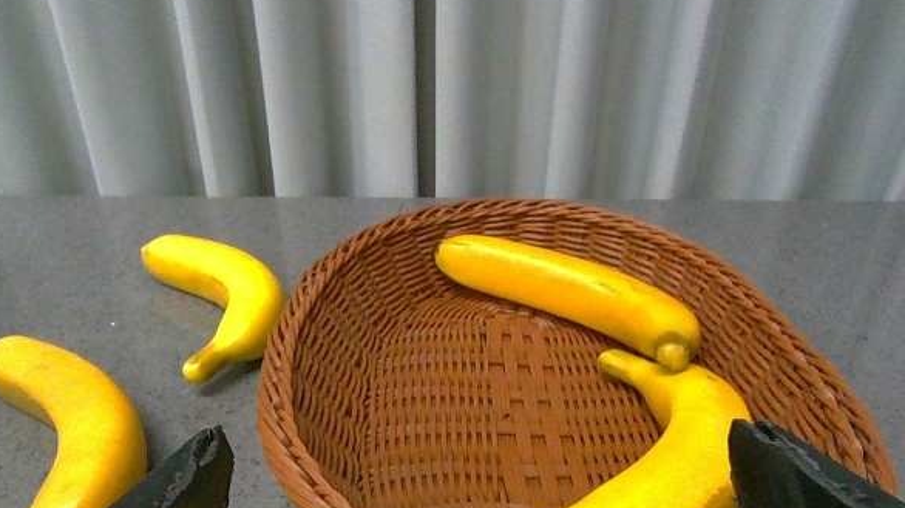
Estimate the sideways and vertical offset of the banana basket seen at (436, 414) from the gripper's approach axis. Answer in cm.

Move the gripper 0.5 cm right and 14.6 cm down.

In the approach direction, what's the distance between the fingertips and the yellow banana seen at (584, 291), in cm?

Around 25.5 cm to go.

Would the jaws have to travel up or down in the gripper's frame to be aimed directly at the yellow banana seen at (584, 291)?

In the tool frame, the vertical direction toward the yellow banana seen at (584, 291) is down.

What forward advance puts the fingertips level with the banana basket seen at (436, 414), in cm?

The banana basket: 18.0 cm.

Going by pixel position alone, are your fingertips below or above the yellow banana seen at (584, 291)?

In the frame, the fingertips are below the yellow banana seen at (584, 291).

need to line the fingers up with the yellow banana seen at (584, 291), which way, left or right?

Hmm, right.

